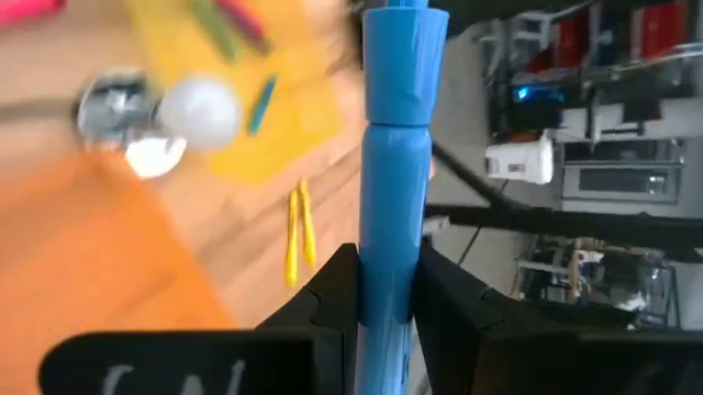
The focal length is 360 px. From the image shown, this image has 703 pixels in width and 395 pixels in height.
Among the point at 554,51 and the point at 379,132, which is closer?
the point at 379,132

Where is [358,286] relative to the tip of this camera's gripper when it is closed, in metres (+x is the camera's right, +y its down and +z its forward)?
(-0.009, 0.003, -0.016)

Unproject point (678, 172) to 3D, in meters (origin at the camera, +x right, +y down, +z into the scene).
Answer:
(4.215, -0.366, 4.577)

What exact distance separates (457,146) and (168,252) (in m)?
3.217

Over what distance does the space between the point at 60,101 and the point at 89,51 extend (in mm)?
53

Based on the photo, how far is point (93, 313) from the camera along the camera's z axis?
1.086 feet

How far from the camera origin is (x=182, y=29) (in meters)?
0.381

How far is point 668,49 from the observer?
11.401 ft

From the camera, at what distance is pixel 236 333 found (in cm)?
3.6

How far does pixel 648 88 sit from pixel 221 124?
183.27 inches

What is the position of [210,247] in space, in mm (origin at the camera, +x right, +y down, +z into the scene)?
(-171, 55, 422)

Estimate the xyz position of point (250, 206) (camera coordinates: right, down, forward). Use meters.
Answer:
(-0.135, 0.008, 0.466)

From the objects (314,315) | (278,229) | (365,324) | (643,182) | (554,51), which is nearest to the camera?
(314,315)

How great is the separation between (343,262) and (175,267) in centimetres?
36.2

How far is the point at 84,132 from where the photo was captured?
313mm

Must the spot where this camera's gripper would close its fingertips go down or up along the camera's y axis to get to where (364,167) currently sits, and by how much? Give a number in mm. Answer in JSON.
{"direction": "up", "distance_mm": 27}

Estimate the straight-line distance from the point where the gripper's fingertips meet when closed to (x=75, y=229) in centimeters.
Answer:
33.2

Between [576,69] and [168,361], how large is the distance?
14.767 feet

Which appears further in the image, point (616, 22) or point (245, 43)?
point (616, 22)

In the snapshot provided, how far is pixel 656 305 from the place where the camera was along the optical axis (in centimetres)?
456.8

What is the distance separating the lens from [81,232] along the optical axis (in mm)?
320

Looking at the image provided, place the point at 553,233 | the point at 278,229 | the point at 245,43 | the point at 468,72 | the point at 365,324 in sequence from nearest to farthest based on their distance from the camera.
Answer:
the point at 365,324 < the point at 245,43 < the point at 278,229 < the point at 553,233 < the point at 468,72

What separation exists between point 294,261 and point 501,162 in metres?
3.738

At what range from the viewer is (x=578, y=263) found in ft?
15.741

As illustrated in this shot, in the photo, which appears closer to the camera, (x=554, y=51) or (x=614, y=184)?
(x=554, y=51)

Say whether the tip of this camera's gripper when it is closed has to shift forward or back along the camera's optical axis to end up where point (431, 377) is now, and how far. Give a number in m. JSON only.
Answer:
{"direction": "back", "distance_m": 0.027}

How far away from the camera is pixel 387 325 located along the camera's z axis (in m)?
0.092
